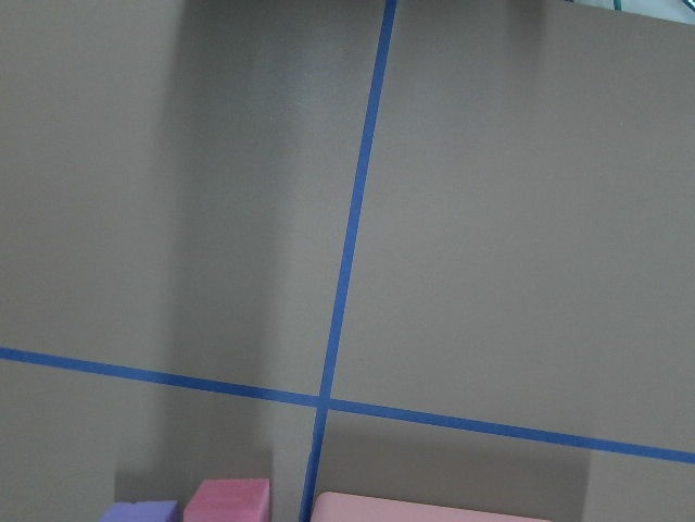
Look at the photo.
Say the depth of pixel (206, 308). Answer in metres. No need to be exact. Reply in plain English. From where the picture was taken, pixel (206, 308) is about 0.46 metres away.
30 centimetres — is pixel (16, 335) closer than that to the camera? No.
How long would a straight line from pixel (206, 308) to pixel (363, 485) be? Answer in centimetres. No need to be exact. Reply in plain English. Pixel (206, 308) and pixel (363, 485) are 22 centimetres apart.
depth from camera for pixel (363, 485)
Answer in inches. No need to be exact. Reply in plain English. From the lens, pixel (363, 485) is about 18 inches away.
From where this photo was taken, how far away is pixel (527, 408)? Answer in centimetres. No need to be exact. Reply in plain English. Pixel (527, 408) lies at roughly 47 centimetres from the camera.
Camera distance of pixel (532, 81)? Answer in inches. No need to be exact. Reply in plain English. Pixel (532, 81) has a depth from the camera of 18 inches.
